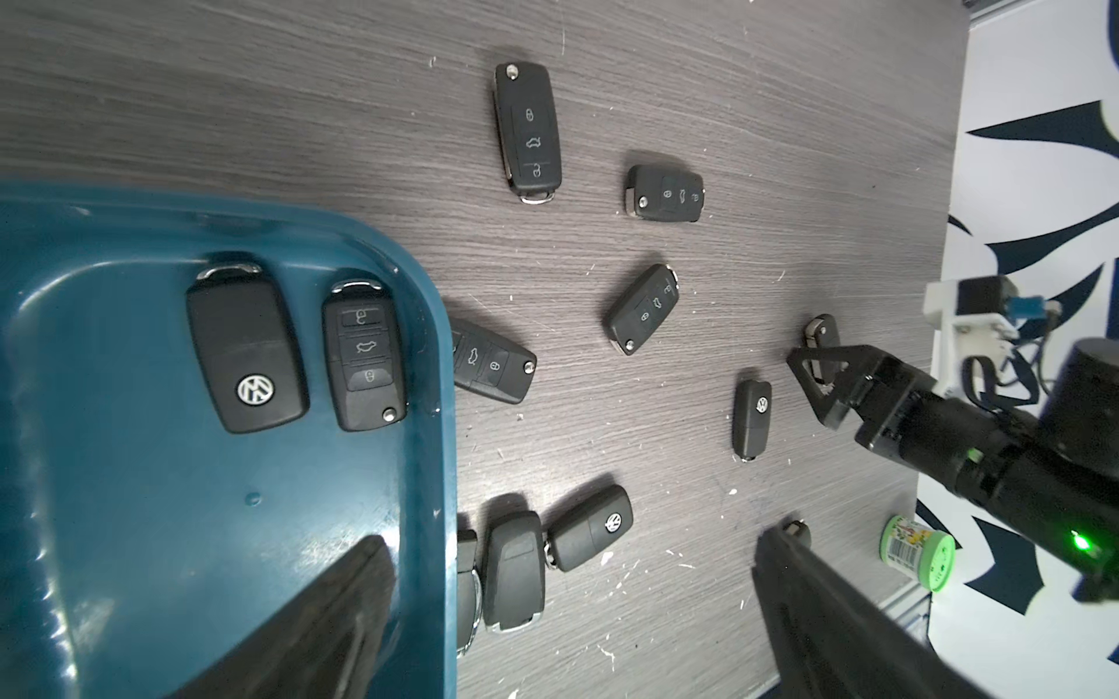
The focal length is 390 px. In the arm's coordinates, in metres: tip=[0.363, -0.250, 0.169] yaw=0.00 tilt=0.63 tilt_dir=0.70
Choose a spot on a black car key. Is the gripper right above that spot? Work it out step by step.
Black car key: at (246, 348)
Going straight down, the gripper lands at: (441, 411)
Gap right in the image: about -0.084 m
Gap up in the image: about 0.041 m
Image right, in the arm's axes = (cos(yaw), sin(yaw)) = (cos(0.00), sin(0.00)) = (1.000, 0.000)
Image up, in the arm's axes = (-sin(yaw), cos(yaw)) = (0.000, 1.000)
Move = gap right * image right + gap up * image up = -0.084 * (1.000, 0.000) + 0.041 * (0.000, 1.000) = (-0.084, 0.041) m
New position = tip + move = (0.363, -0.250) + (-0.084, 0.041) = (0.279, -0.209) m
Distance to move = sqrt((-0.084)^2 + 0.041^2) = 0.093 m
Lined up (within 0.02 m)? 0.093 >= 0.02, so no
